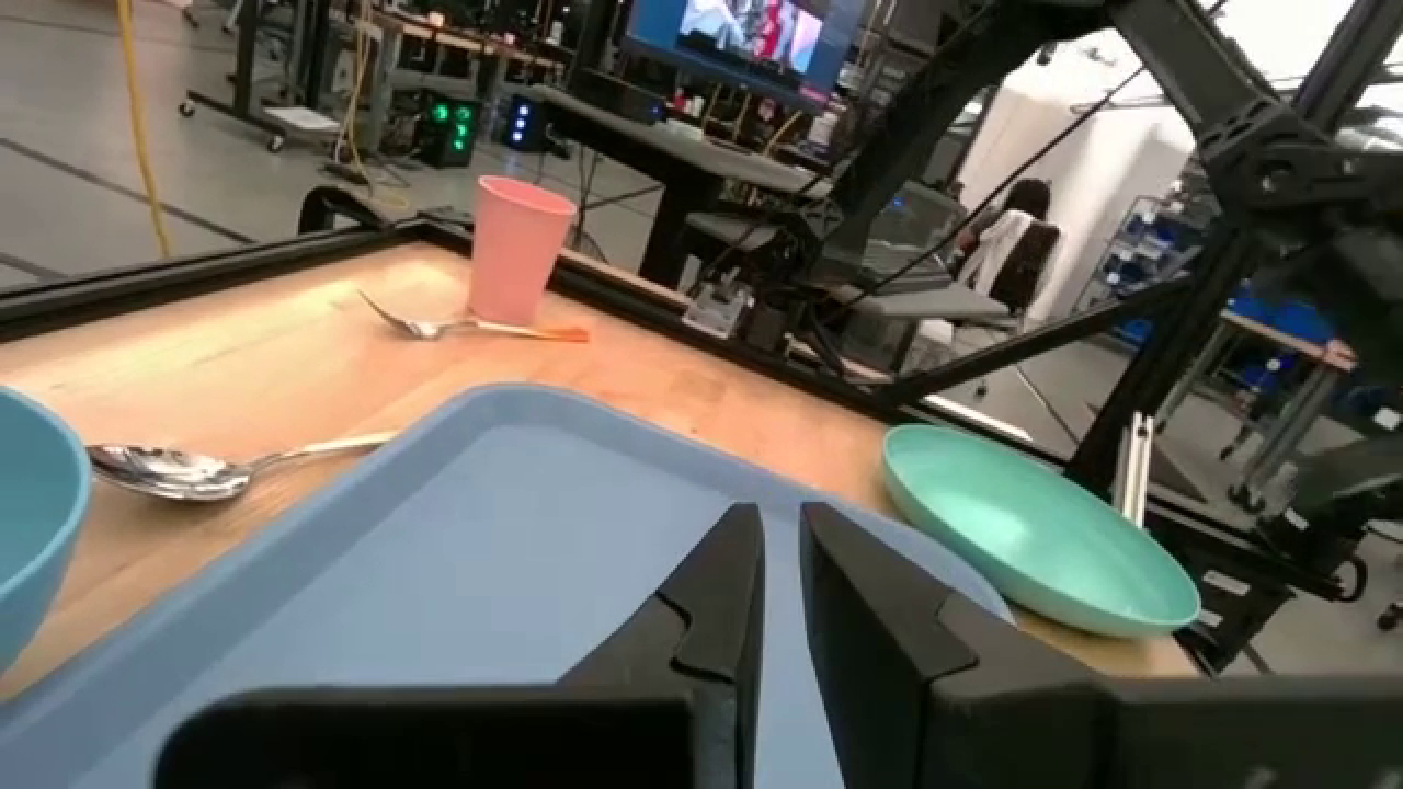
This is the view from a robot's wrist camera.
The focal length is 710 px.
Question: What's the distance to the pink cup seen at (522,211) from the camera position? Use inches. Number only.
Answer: 22.0

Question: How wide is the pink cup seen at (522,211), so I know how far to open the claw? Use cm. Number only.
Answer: 6.4

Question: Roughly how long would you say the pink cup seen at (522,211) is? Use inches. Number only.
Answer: 4.6

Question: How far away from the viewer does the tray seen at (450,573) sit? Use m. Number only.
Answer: 0.322

